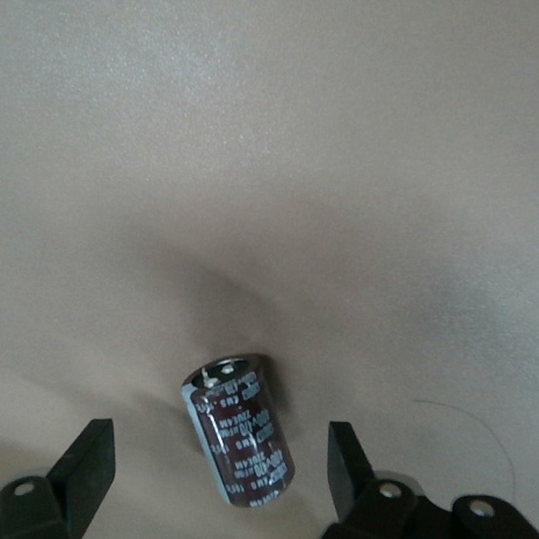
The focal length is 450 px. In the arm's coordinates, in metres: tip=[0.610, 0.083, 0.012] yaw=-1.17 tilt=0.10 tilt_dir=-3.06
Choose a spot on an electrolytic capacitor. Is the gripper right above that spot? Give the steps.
Electrolytic capacitor: at (239, 431)
Where the gripper would land: (220, 453)
Gap right in the image ≈ 0.008 m
Gap up in the image ≈ 0.013 m
Image right, in the arm's axes = (cos(yaw), sin(yaw)) = (cos(-1.17), sin(-1.17)) = (0.390, -0.921)
Image up, in the arm's axes = (-sin(yaw), cos(yaw)) = (0.921, 0.390)
Move = gap right · image right + gap up · image up = 0.008 · (0.390, -0.921) + 0.013 · (0.921, 0.390) = (0.015, -0.002) m
Target = tip + move = (0.610, 0.083) + (0.015, -0.002) = (0.625, 0.081) m
Length of the move = √(0.015² + (-0.002)²) = 0.015 m
Lined up (within 0.02 m)? 0.015 < 0.02, so yes
